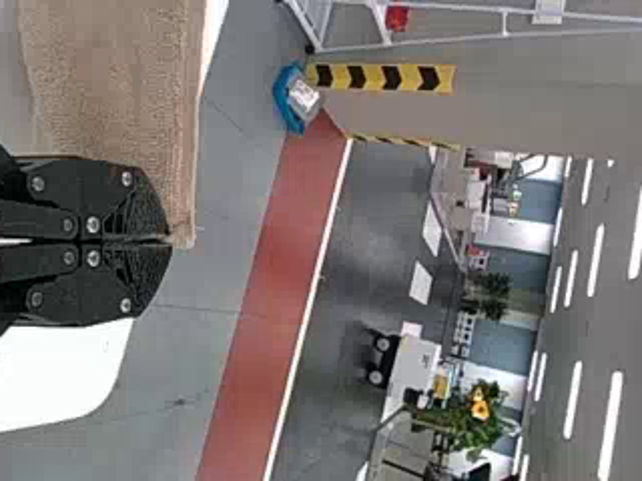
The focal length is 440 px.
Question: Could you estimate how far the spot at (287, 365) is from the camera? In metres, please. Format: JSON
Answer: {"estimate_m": 2.91}

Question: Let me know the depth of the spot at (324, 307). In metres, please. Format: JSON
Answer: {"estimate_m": 3.34}

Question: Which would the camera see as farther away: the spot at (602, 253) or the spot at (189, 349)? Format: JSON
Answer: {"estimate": "spot at (602, 253)"}

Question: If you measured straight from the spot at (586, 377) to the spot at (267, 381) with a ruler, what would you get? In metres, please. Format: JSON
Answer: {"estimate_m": 6.18}

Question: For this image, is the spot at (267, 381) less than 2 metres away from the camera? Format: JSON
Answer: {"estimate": false}

